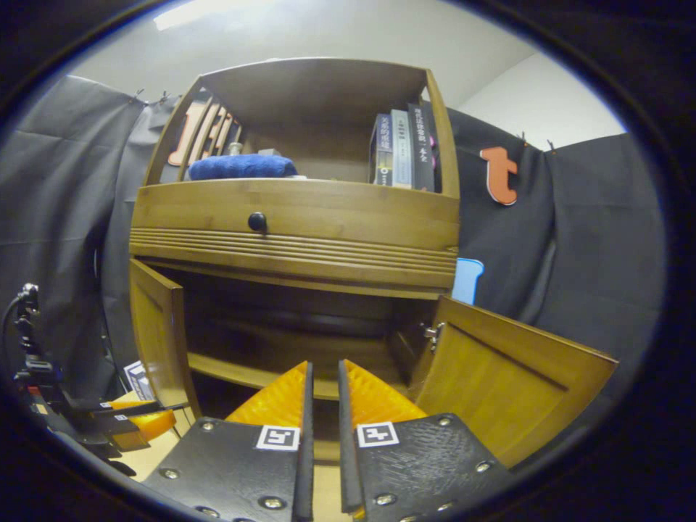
The distance between the camera and the tall brown bamboo-wood shoe cabinet located at x=298, y=217 comes out to 26.9cm.
Looking through the camera, the rolled blue towel located at x=242, y=167 is about 28.6cm away.
Between the tall brown bamboo-wood shoe cabinet located at x=298, y=217 and the small round black knob located at x=257, y=221, the distance is 5.0cm.
From the camera's viewpoint, the closer of the small round black knob located at x=257, y=221 and pixel x=156, y=133 is the small round black knob located at x=257, y=221.
Looking at pixel x=268, y=378 and pixel x=391, y=177, the camera sits closer to pixel x=268, y=378.
